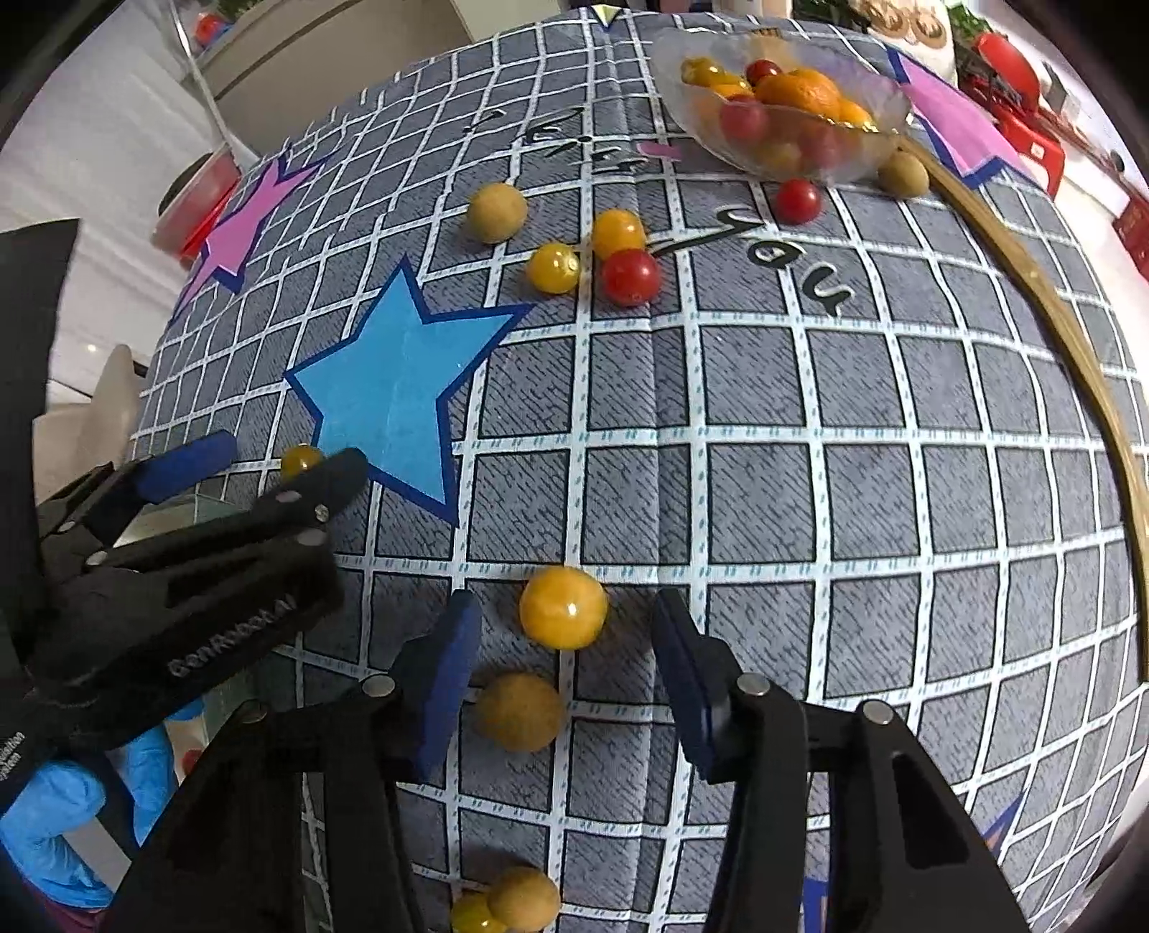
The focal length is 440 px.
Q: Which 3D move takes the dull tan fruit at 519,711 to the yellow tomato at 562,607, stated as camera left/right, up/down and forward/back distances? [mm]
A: right: 12 millimetres, up: 30 millimetres, forward: 4 millimetres
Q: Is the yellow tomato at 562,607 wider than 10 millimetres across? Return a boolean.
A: true
